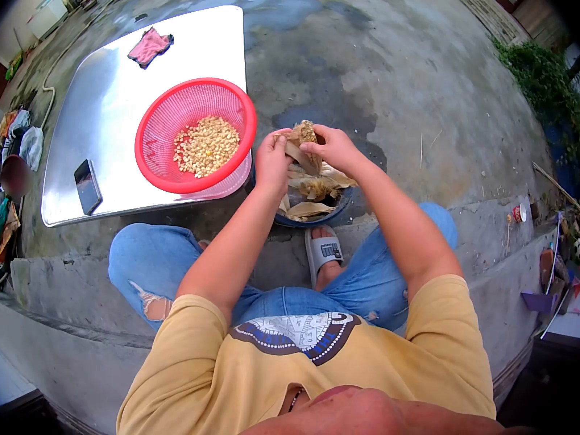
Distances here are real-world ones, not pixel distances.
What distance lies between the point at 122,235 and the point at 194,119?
315 millimetres

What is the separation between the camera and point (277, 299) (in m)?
0.410

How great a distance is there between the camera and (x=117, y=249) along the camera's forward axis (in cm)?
28.2

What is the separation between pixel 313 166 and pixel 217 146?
21.9 cm

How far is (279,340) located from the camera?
25.1 cm

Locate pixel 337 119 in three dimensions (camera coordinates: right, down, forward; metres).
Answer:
(0.247, -0.499, 1.049)

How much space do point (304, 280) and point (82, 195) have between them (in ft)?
2.457

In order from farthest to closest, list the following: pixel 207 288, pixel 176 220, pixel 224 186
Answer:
pixel 176 220 → pixel 224 186 → pixel 207 288

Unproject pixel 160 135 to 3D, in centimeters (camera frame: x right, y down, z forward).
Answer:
(-29.3, -18.7, 42.1)

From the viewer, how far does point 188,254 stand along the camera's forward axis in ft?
1.195

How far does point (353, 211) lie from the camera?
1.009 m

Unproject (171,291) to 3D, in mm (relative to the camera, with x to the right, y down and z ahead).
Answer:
(-198, 126, 322)

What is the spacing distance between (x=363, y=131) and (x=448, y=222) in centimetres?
85.1

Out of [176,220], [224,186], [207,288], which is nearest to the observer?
[207,288]

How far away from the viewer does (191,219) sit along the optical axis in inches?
38.02

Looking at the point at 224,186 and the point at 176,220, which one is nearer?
the point at 224,186

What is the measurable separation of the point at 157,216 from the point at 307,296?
86.7 centimetres

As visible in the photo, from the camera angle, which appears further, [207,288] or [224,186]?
[224,186]

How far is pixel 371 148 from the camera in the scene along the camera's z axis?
105.6 centimetres

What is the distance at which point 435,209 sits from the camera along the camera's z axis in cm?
37.1

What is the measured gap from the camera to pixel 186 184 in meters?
0.360

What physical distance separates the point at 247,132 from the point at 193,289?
0.930 feet
